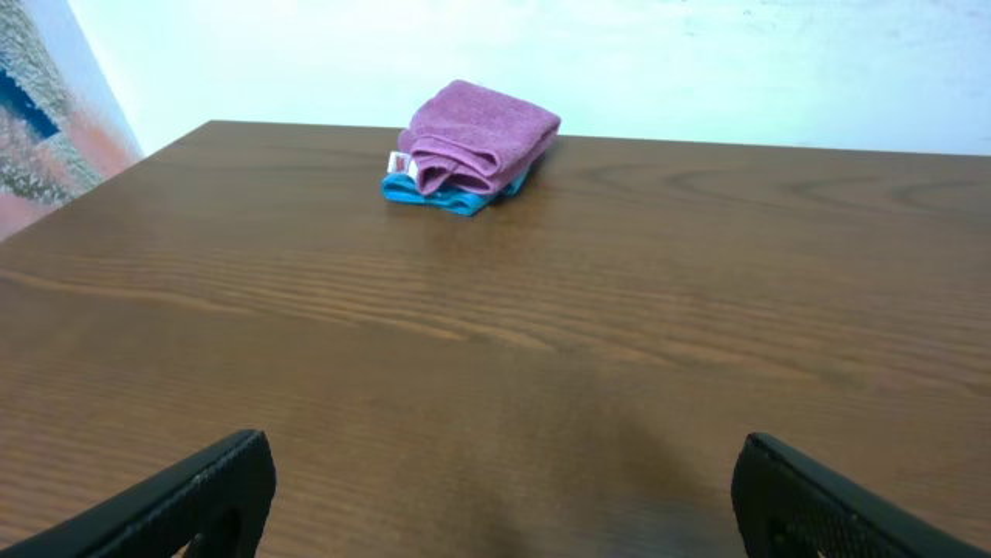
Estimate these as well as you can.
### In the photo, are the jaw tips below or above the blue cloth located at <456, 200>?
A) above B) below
B

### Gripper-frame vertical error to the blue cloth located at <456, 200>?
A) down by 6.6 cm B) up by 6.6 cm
A

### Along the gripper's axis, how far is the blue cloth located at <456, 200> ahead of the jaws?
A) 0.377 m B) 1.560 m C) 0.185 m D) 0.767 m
A

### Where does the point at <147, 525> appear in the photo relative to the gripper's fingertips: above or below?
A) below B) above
A

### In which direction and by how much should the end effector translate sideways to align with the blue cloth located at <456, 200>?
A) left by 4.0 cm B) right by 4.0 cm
A

